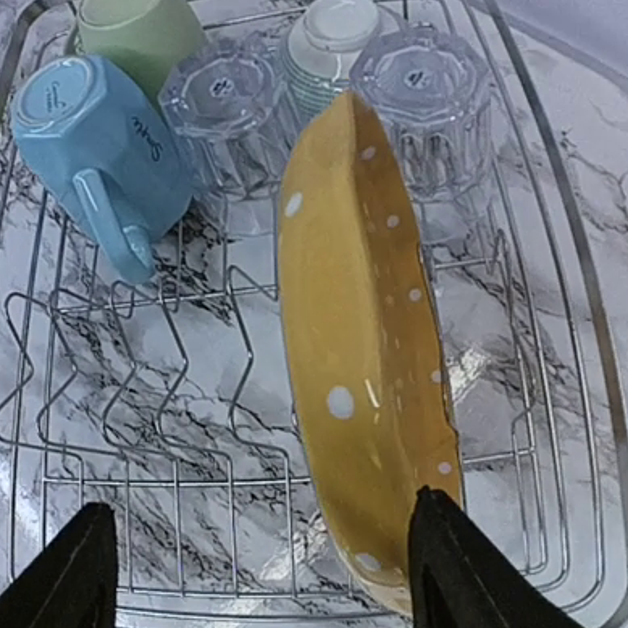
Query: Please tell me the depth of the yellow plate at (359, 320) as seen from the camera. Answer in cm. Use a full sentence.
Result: The yellow plate has a depth from the camera of 11.4 cm.
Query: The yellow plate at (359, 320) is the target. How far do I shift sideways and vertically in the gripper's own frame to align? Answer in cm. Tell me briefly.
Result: The gripper should go 2.1 cm right and 2.4 cm up.
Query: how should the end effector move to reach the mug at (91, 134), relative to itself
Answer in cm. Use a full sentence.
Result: Getting the fingertips onto the mug at (91, 134) requires moving 7.9 cm left, 2.2 cm up and 20.0 cm forward.
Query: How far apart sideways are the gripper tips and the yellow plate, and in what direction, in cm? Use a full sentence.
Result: Measured sideways from the fingers, the position of the yellow plate is 2.1 cm right.
